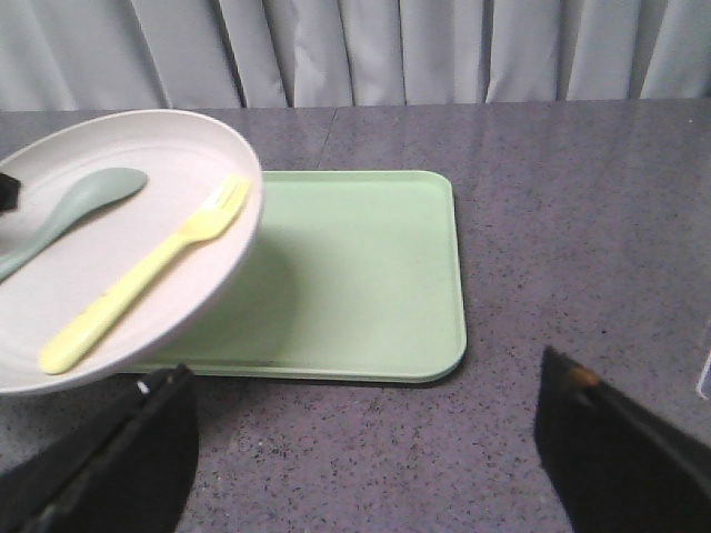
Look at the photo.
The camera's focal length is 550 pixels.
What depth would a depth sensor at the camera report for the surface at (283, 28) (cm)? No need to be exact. Around 69 cm.
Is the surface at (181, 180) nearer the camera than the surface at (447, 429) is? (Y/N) N
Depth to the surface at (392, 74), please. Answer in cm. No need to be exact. Somewhere near 70 cm.
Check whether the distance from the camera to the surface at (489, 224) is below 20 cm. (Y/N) N
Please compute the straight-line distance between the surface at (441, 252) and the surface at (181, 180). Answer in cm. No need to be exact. That's roughly 21 cm.
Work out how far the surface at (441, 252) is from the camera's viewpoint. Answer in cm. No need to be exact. 45 cm or so.
